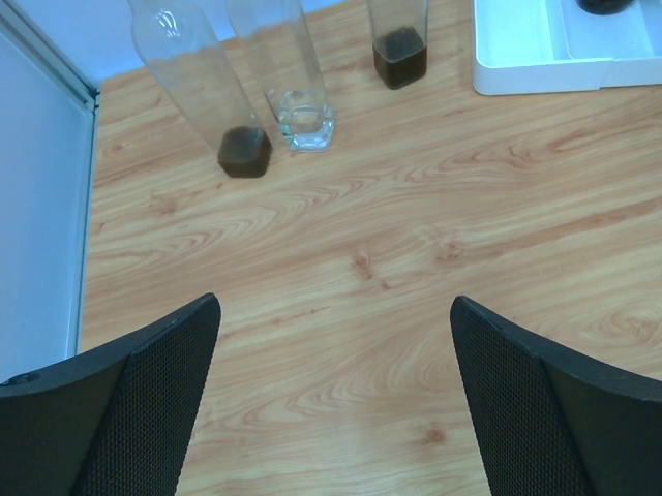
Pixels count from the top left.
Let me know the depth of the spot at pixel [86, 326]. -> ~45.0 cm.
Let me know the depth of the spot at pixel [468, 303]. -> ~13.5 cm.
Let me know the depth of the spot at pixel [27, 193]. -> ~49.6 cm.
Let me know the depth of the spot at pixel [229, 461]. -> ~36.3 cm.
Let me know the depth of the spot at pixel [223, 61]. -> ~37.3 cm.
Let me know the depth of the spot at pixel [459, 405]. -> ~34.5 cm.
